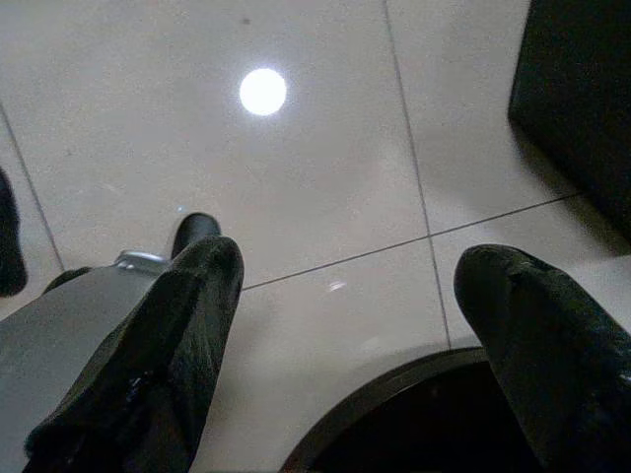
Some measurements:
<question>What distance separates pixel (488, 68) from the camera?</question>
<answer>60.0 cm</answer>
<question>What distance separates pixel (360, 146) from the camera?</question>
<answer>60.9 cm</answer>
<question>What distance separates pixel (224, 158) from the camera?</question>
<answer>58.9 cm</answer>
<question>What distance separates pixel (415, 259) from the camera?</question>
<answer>62.3 cm</answer>
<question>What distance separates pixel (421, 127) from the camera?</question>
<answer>60.9 cm</answer>
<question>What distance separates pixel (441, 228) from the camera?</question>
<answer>62.5 cm</answer>
